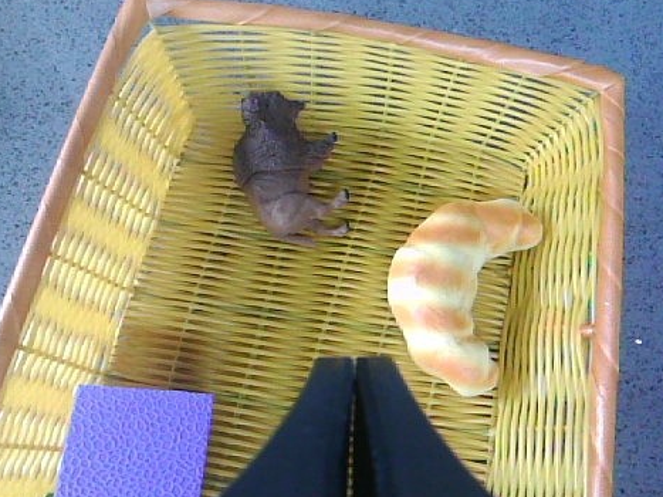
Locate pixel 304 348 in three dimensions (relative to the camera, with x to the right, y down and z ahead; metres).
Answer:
(-0.015, 0.056, 0.394)

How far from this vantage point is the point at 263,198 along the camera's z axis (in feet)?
1.295

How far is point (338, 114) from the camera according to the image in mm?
426

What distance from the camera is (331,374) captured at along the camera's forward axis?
0.341 feet

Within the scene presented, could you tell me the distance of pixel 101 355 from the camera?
1.248ft

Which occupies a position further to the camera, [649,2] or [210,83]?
[649,2]

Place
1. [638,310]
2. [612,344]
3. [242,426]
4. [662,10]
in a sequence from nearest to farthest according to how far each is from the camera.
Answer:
[612,344] < [242,426] < [638,310] < [662,10]

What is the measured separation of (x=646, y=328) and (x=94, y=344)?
31.3cm

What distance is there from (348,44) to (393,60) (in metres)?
0.027

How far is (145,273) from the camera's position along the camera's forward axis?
40.2 centimetres

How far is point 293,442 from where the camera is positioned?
0.085 meters

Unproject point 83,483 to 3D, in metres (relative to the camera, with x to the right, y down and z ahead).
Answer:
(-0.107, 0.101, 0.308)

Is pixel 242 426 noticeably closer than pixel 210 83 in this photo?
Yes

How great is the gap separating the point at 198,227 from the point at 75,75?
0.474ft

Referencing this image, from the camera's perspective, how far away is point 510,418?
0.374m

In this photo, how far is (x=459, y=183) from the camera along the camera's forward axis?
0.427 metres

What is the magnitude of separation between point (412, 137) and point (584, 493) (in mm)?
223

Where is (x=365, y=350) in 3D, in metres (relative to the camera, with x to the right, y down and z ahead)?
(0.019, 0.057, 0.394)

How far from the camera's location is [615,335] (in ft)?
1.111

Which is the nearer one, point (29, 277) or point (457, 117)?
point (29, 277)

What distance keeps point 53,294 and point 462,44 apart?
0.252m

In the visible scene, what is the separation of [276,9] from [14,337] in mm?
218

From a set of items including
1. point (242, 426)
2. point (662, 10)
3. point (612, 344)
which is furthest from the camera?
point (662, 10)
